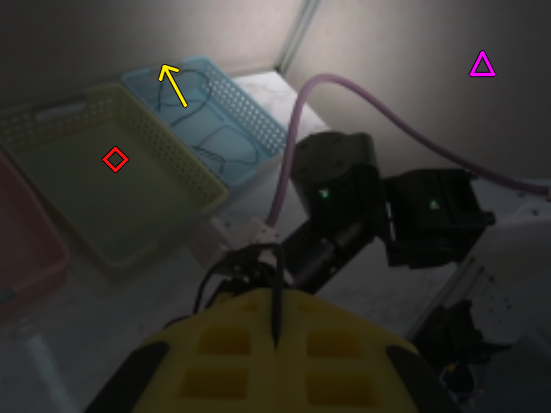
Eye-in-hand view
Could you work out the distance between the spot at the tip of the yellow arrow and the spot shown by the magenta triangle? Approx. 62.9cm.
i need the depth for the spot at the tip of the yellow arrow Approx. 65.2cm.
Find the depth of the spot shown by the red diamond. Approx. 58.4cm.
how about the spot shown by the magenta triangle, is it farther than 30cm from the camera Yes.
